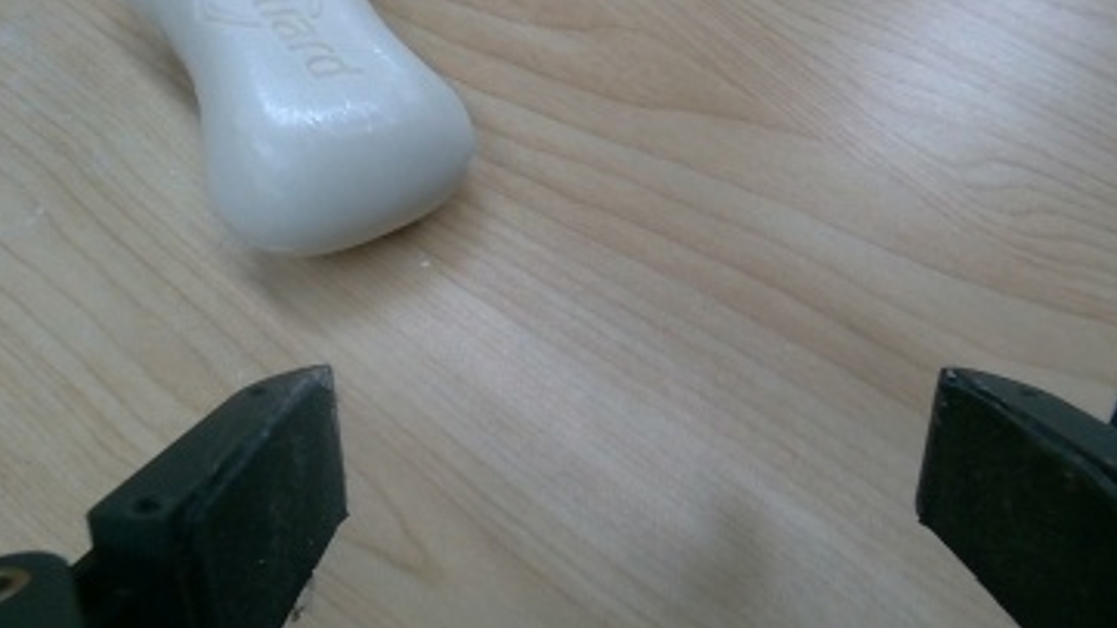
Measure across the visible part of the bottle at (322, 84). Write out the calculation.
Actual span ~ 4.0 cm
Edge pixels: (203, 134), (406, 50)
Span in the image = sqrt((406 - 203)**2 + (134 - 50)**2) = 220 px
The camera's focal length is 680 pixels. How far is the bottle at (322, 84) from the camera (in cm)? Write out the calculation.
Distance from the camera = focal length * actual span / span in the image = 680 * 4.0 / 220 = 12.4 cm
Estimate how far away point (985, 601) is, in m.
0.128
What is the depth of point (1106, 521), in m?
0.064
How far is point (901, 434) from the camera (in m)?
0.138
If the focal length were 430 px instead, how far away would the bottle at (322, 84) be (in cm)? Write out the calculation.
Distance from the camera = focal length * actual span / span in the image = 430 * 4.0 / 220 = 7.8 cm
